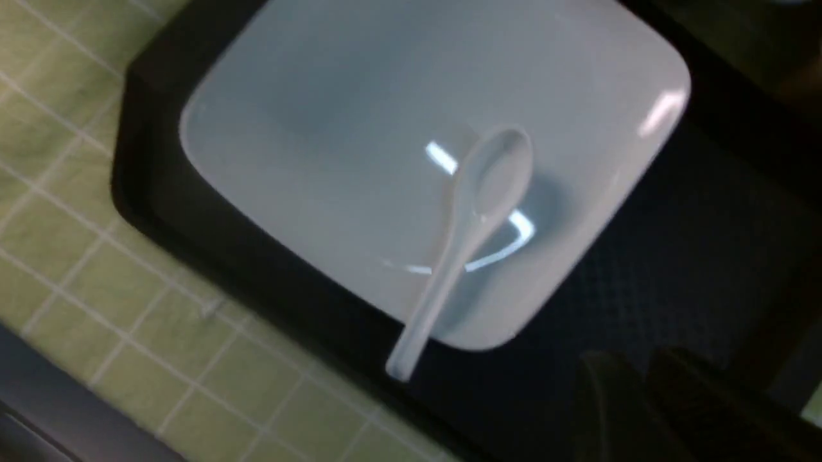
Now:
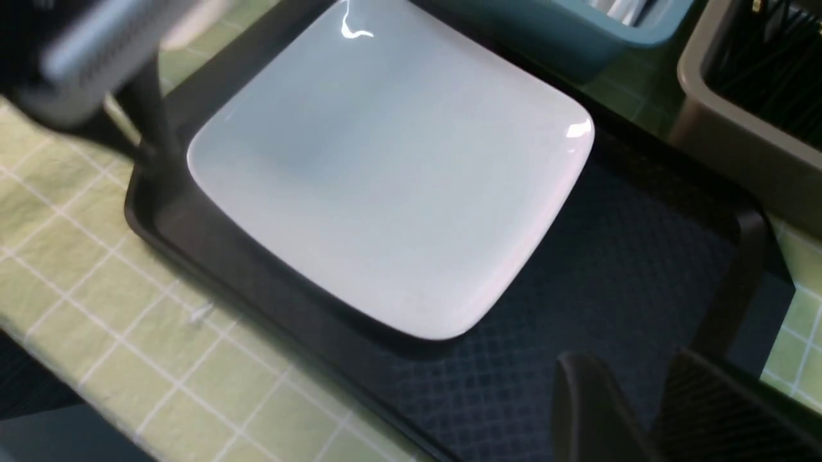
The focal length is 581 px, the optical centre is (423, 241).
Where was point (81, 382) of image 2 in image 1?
[90, 384]
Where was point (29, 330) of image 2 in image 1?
[24, 328]
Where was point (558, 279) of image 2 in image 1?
[614, 265]
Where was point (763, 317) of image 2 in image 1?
out of view
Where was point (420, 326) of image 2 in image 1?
[460, 334]
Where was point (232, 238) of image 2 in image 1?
[240, 218]
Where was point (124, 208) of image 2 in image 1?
[112, 184]
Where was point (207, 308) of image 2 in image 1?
[218, 300]
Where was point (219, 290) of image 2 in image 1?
[229, 287]
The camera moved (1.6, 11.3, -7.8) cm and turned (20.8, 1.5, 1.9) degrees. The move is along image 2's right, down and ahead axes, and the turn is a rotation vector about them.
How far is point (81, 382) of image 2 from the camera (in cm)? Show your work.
Same point in image 1: (90, 384)
Lens distortion: small
With the camera's turn undone = (90, 384) rotated by (-20.8, -1.5, -1.9) degrees = (14, 662)
Parallax in y = 662 - 382 = 280 px
Pixels from centre = 662 - 241 = 421 px
Depth = (focal length * move down - pixels from centre * move ahead) / parallax = (581 * 11.3 - 421 * (-7.8)) / 280 = (6565.3 - (-3283.8)) / 280 = 9849.1 / 280 = 35.2 cm
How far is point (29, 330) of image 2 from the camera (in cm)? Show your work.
Same point in image 1: (24, 328)
Lens distortion: small
With the camera's turn undone = (24, 328) rotated by (-20.8, -1.5, -1.9) degrees = (-50, 589)
Parallax in y = 589 - 330 = 259 px
Pixels from centre = 589 - 241 = 348 px
Depth = (focal length * move down - pixels from centre * move ahead) / parallax = (581 * 11.3 - 348 * (-7.8)) / 259 = (6565.3 - (-2714.4)) / 259 = 9279.7 / 259 = 35.8 cm
